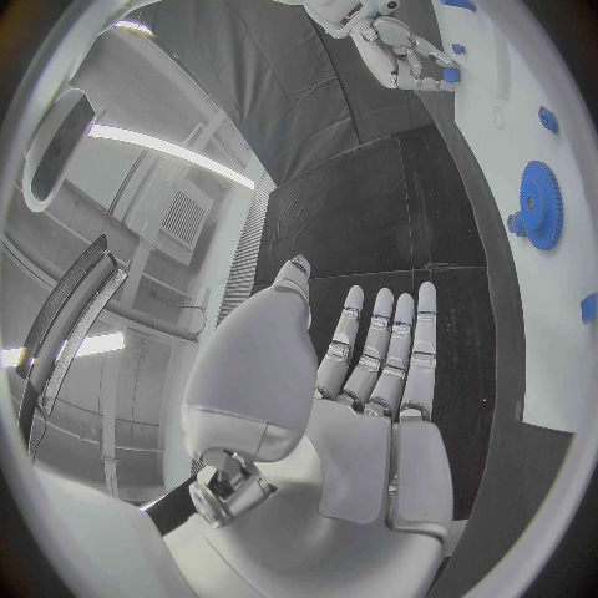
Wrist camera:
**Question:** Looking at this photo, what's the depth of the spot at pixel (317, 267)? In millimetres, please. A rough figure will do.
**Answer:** 879

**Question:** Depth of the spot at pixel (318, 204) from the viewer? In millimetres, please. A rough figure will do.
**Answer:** 998

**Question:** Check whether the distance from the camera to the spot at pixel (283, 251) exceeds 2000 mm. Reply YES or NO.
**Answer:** NO

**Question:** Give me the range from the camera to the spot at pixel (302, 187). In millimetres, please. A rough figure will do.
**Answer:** 1166

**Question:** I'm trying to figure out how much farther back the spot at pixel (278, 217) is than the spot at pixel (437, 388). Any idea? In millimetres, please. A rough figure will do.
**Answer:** 854

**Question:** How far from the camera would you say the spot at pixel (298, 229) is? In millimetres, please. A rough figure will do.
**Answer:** 1057

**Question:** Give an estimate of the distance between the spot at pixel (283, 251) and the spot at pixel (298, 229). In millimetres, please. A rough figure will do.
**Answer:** 149

